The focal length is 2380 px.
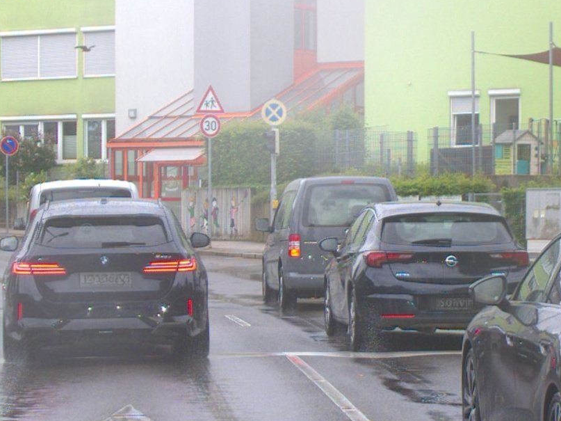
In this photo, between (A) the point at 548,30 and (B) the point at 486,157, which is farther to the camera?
(A) the point at 548,30

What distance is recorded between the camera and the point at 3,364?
2106 cm

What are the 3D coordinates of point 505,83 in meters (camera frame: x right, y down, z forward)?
(6.90, -3.85, 73.25)

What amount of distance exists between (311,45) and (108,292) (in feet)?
189

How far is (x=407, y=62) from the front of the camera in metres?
75.2

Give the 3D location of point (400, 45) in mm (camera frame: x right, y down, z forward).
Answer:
(3783, -5153, 75347)

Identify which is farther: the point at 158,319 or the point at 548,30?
the point at 548,30

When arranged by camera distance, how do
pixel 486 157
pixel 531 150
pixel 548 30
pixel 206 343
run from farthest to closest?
pixel 548 30 → pixel 486 157 → pixel 531 150 → pixel 206 343

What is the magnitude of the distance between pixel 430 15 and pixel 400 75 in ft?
7.02

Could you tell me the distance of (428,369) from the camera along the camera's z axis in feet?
72.8

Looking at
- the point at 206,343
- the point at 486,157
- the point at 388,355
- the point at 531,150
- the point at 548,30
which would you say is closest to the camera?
the point at 206,343

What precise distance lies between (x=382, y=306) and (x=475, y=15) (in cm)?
5210

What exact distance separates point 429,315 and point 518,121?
51.8m

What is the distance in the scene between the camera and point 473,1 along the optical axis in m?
73.9

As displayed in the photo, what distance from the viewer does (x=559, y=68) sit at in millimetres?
72269

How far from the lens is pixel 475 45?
73.8 m

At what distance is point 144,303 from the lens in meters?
20.8

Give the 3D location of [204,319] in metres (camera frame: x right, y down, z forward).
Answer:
(-0.66, 0.95, 20.91)

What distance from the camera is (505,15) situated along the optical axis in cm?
7326

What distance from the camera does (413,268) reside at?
22.3 meters

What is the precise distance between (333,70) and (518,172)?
2002cm

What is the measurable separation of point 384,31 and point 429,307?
57.2 m

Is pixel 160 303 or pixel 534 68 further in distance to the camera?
pixel 534 68
